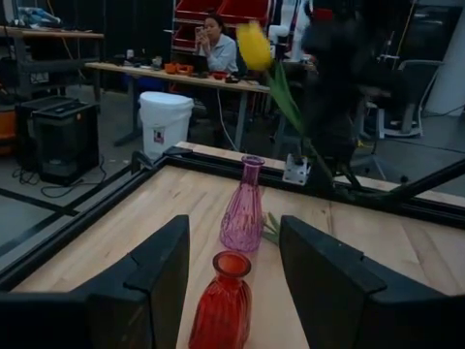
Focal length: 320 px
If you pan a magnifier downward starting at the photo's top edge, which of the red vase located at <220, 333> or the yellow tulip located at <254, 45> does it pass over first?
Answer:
the yellow tulip
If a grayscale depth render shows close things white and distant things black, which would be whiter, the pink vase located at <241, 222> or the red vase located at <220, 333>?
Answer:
the red vase
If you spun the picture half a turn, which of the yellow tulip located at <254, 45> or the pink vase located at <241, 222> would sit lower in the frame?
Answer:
the yellow tulip
